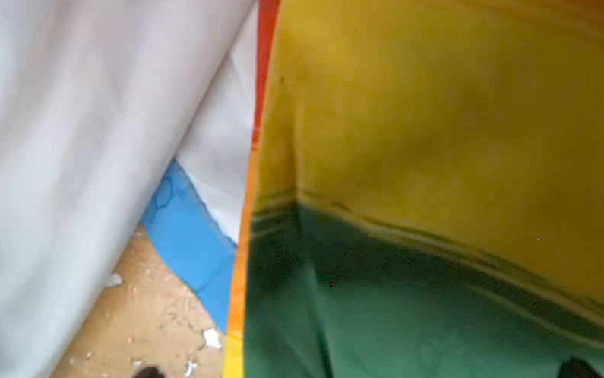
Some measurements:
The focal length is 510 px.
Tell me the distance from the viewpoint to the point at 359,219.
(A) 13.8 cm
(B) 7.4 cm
A
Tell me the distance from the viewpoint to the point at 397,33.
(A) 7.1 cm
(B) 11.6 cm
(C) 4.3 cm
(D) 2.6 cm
B
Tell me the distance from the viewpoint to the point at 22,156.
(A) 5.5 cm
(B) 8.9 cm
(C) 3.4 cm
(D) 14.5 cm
D
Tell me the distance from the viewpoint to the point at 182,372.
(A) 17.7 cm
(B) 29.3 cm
A
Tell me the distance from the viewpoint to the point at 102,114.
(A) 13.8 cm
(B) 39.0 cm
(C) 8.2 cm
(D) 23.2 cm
A
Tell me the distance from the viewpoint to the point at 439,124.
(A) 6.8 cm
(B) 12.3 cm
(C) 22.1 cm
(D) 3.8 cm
B
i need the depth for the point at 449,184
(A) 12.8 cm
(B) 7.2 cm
A
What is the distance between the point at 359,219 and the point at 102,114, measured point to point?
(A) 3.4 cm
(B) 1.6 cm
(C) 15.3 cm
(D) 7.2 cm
D
